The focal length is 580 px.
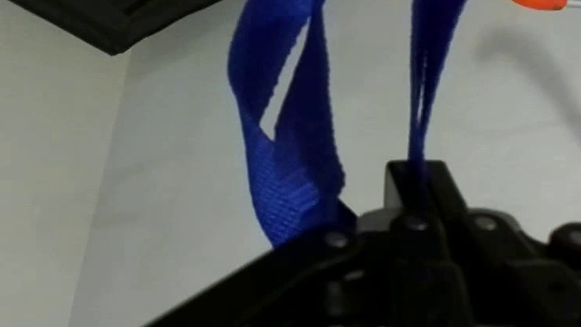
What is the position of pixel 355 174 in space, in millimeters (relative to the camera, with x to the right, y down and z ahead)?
(98, 16, 867)

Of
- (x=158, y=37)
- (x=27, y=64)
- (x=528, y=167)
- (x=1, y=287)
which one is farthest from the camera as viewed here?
(x=158, y=37)

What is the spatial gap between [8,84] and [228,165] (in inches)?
21.86

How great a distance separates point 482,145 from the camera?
28.87 inches

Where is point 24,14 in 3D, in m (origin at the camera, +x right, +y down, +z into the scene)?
(-0.596, -0.334, 1.320)

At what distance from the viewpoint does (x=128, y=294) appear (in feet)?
3.83

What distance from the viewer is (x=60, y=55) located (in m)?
1.37

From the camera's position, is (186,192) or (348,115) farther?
(186,192)

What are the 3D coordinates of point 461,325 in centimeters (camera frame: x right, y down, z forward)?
(2.7, 2.5, 8.9)

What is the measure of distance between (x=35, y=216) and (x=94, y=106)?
29.6 cm

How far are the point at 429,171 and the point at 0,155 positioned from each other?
125.6 cm

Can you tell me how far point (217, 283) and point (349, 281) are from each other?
0.03 metres

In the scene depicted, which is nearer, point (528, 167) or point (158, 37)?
point (528, 167)

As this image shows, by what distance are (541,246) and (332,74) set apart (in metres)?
0.86

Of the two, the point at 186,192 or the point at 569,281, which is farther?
the point at 186,192

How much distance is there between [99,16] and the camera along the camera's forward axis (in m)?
1.19

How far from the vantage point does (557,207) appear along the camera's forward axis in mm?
643

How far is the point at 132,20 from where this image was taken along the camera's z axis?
1186 millimetres

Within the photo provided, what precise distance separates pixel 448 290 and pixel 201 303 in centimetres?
4.3

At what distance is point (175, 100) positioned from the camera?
128.5cm

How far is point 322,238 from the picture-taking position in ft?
0.40

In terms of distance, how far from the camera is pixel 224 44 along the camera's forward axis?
4.021ft

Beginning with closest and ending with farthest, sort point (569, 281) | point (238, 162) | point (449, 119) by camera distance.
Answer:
point (569, 281) < point (449, 119) < point (238, 162)
